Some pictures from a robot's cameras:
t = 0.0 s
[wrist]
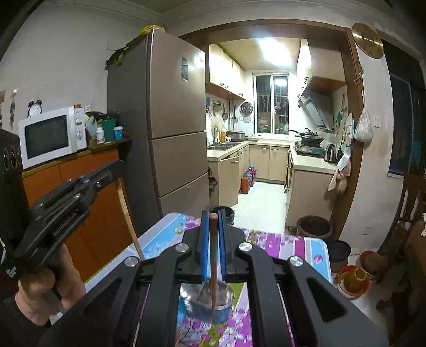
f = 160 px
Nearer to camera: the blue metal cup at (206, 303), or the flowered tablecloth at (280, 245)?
blue metal cup
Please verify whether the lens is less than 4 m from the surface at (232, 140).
Yes
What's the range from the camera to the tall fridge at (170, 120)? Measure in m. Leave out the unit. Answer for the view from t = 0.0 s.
0.930
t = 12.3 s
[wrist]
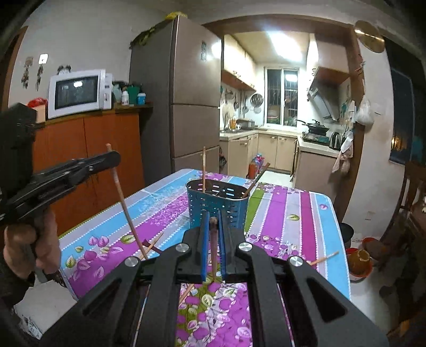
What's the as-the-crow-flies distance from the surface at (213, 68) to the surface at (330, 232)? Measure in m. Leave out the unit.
1.363
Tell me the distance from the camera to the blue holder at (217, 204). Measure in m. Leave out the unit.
0.344
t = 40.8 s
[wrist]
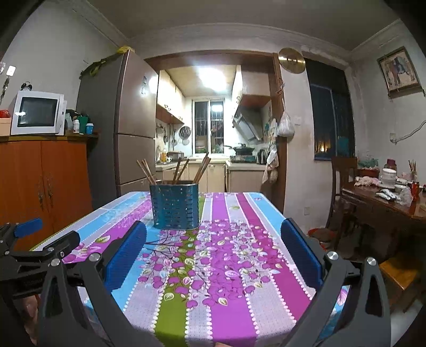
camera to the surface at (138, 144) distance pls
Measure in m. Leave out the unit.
1.218
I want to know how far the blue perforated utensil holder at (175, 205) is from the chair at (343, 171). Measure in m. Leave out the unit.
1.975
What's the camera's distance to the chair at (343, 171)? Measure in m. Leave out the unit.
1.504
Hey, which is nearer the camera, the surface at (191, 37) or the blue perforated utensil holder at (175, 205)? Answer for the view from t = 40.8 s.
blue perforated utensil holder at (175, 205)
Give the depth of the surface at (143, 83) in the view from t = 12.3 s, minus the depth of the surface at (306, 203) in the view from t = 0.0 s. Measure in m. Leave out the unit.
-0.465
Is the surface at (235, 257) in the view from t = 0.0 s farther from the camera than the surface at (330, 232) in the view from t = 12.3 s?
No
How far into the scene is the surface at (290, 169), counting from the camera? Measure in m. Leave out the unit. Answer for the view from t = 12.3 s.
2.953
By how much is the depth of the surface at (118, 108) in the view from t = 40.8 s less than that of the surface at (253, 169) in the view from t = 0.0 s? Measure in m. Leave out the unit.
2.052
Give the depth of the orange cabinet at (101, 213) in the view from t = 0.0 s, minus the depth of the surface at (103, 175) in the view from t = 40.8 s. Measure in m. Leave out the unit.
-0.189
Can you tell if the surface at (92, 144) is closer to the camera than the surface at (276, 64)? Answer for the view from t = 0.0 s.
Yes
